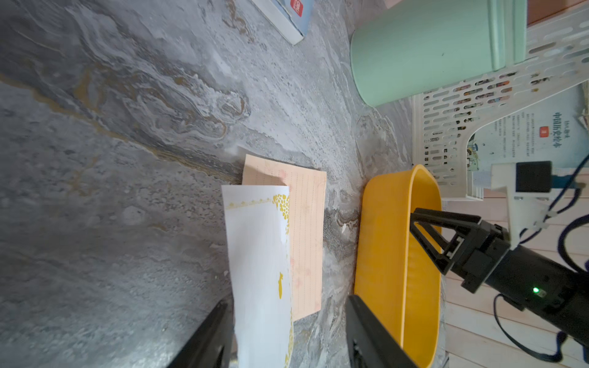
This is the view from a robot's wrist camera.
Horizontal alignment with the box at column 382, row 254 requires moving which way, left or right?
right
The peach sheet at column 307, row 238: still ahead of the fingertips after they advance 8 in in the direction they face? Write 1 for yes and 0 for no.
0
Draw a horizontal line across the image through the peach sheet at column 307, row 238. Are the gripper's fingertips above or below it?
below
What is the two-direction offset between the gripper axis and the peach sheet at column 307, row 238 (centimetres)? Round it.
right by 2, down by 5
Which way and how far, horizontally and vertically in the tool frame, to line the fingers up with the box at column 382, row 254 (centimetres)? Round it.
right by 11, down by 9
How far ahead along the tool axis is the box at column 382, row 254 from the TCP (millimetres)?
119
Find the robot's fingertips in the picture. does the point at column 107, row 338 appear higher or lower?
lower
